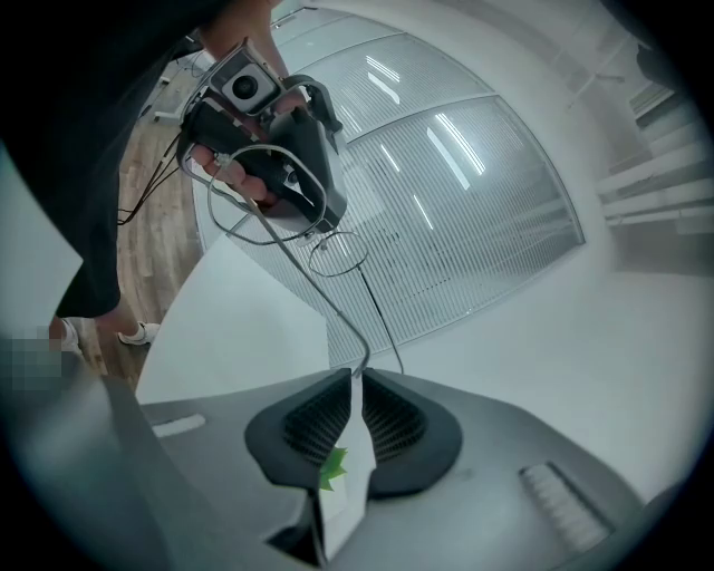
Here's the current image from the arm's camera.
Please tell me the depth of the spot at pixel x=374, y=317 as seen from the camera. In cm, please. 80.1
For this image, determine the depth of the spot at pixel x=326, y=184. In cm, please. 9.9
Give me the depth of the spot at pixel x=311, y=144. In cm, please. 9.9
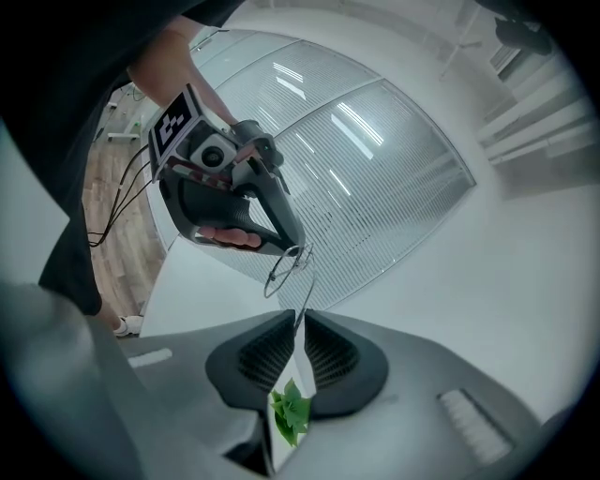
Please tell me the depth of the spot at pixel x=340, y=229 as seen from the camera. In cm, please. 79.9
For this image, determine the depth of the spot at pixel x=360, y=232. In cm, please. 77.4
Give me the depth of the spot at pixel x=412, y=230. In cm, please. 71.4
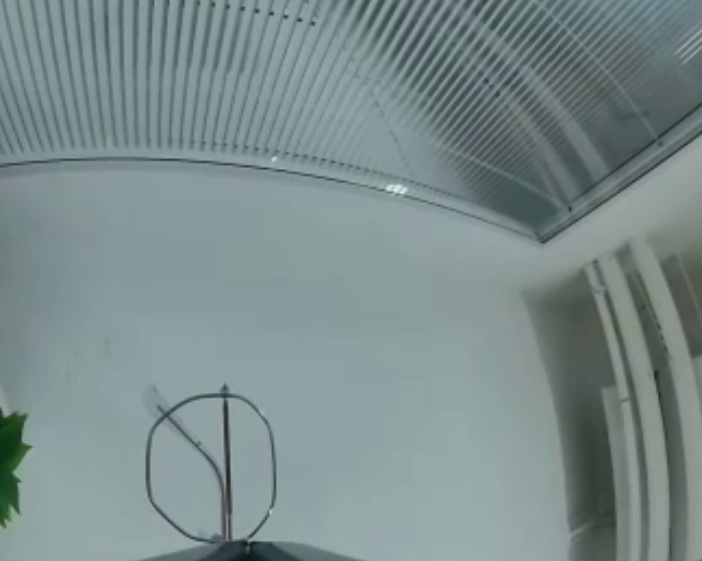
Please tell me the depth of the spot at pixel x=442, y=346 as seen from the camera. In cm, please. 108.5
For this image, determine the depth of the spot at pixel x=427, y=281. In cm, please. 117.7
Give me the depth of the spot at pixel x=500, y=368. In cm, please. 122.3
